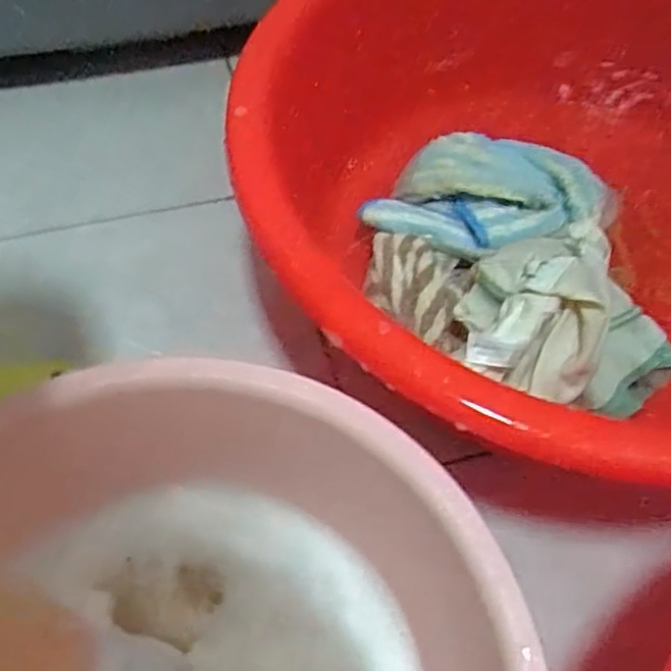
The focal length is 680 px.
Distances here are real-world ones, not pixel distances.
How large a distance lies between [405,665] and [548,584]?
124mm

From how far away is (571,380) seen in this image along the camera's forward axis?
420 millimetres

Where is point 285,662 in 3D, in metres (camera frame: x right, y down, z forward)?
(-0.029, 0.189, 0.394)

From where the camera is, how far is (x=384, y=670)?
0.391 metres

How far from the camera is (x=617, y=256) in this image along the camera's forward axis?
0.532 metres

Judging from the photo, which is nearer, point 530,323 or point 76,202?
point 530,323

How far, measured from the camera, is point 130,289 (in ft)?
1.850

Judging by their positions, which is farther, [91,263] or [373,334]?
[91,263]

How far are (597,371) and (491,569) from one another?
0.532 feet

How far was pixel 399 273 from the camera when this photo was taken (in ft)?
1.632

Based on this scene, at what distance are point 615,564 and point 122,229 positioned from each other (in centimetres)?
47.2

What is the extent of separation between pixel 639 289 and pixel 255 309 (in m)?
0.309

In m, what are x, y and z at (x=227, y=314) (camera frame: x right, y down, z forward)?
(-0.088, -0.017, 0.560)

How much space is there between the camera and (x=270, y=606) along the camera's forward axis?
1.350 ft

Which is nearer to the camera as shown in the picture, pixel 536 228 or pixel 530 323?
pixel 530 323

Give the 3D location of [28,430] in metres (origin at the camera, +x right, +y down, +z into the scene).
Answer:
(-0.163, 0.051, 0.362)

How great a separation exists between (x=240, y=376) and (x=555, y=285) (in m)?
0.190

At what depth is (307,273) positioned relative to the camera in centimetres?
38.0

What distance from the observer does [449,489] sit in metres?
0.346

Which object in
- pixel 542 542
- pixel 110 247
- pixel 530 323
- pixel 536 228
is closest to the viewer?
pixel 530 323

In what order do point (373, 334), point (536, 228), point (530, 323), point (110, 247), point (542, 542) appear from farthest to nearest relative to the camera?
point (110, 247)
point (536, 228)
point (542, 542)
point (530, 323)
point (373, 334)

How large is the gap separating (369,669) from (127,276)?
0.357 meters

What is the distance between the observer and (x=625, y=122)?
635 millimetres
